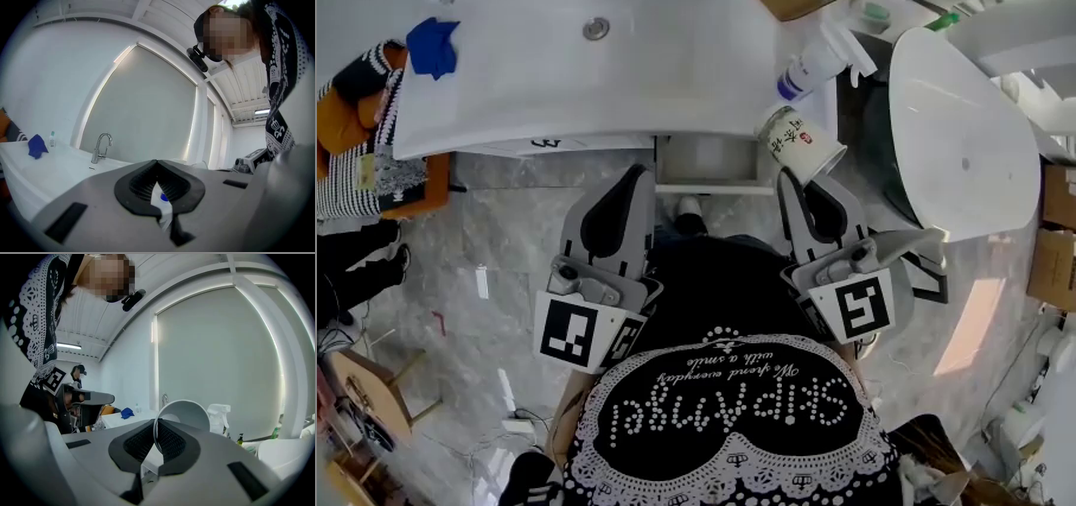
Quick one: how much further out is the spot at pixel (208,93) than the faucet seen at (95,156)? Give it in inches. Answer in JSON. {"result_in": 50.8}
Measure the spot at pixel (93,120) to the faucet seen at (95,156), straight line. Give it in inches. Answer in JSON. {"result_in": 16.1}
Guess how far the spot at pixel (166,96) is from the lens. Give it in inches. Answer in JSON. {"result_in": 43.9}
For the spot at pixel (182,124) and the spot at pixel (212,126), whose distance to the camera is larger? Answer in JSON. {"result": "spot at pixel (212,126)"}
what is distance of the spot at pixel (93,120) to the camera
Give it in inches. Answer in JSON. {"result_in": 25.4}
